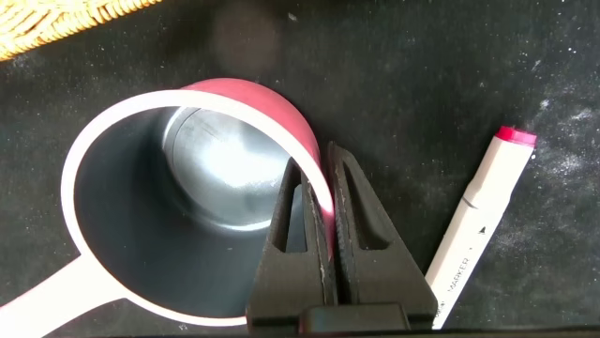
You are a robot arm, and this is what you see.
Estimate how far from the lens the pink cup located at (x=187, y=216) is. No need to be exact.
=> Looking through the camera, the pink cup located at (x=187, y=216) is about 12 centimetres away.
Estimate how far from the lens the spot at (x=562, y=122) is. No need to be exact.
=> Looking through the camera, the spot at (x=562, y=122) is about 13 centimetres away.
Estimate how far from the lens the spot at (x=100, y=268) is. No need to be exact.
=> Looking through the camera, the spot at (x=100, y=268) is about 8 centimetres away.
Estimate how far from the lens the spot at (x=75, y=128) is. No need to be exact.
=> Looking through the camera, the spot at (x=75, y=128) is about 15 centimetres away.
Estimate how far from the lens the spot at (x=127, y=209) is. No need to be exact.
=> Looking through the camera, the spot at (x=127, y=209) is about 10 centimetres away.
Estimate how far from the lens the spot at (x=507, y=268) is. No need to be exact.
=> Looking through the camera, the spot at (x=507, y=268) is about 16 centimetres away.
